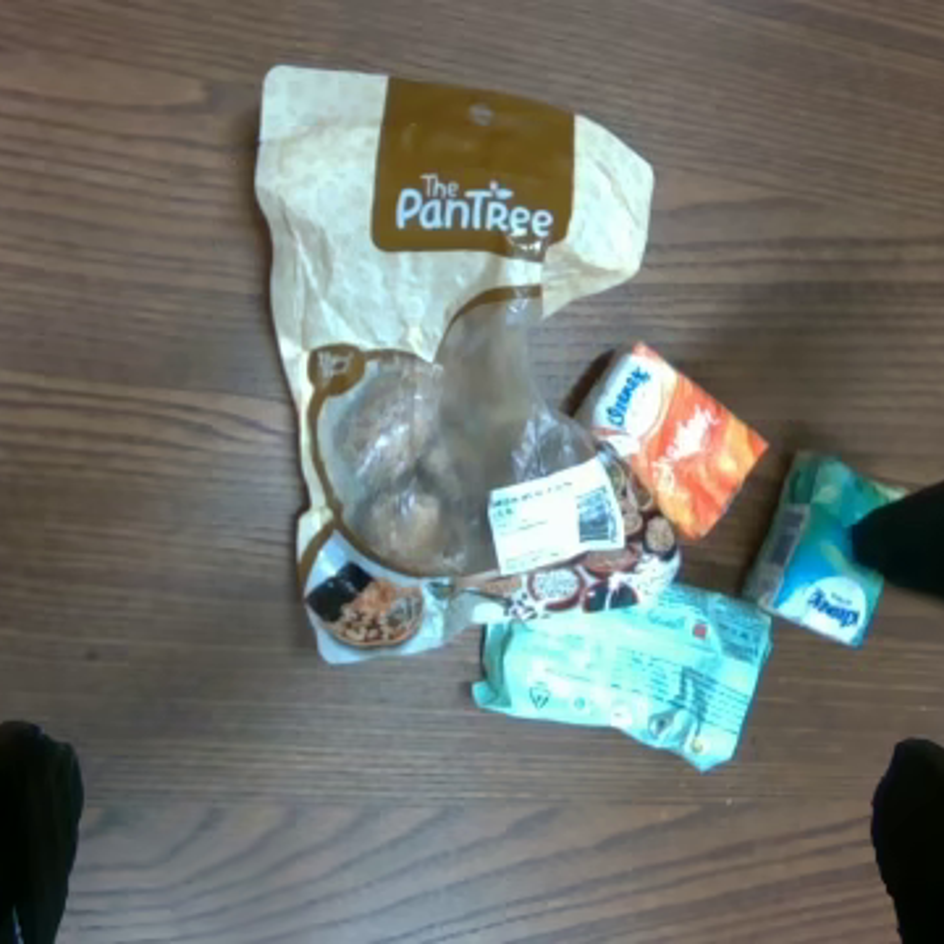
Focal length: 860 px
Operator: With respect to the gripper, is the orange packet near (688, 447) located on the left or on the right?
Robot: I'd say right.
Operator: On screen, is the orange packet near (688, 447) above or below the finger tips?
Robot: In the picture, the orange packet near (688, 447) is above the finger tips.
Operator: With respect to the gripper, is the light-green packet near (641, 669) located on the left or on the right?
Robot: I'd say right.
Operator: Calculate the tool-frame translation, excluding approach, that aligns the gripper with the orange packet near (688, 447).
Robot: The alignment correction needed for the orange packet near (688, 447) in the gripper's own frame is 9.1 centimetres right and 7.2 centimetres down.
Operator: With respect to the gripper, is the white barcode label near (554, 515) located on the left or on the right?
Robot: I'd say right.
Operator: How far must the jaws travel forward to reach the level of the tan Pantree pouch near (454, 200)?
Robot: The tan Pantree pouch near (454, 200): 22.7 centimetres.
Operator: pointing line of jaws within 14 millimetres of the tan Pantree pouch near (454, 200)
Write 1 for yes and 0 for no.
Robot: 0
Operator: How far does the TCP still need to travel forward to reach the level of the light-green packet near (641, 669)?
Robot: 20.4 centimetres more.
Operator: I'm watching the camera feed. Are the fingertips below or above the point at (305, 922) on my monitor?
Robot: In the photo, the fingertips are above the point at (305, 922).
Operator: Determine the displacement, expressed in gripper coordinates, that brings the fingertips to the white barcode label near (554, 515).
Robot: Shift 3.2 centimetres right, 7.7 centimetres down and 20.0 centimetres forward.
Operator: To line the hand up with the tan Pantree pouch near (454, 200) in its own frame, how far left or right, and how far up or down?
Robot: To line the gripper up with the tan Pantree pouch near (454, 200) in its own frame, it should move 0.4 centimetres left and 2.9 centimetres up.
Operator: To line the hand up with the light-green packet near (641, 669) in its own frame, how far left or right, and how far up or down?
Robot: The sideways and vertical offset from the gripper's axis to the light-green packet near (641, 669) is 7.1 centimetres right and 15.0 centimetres down.
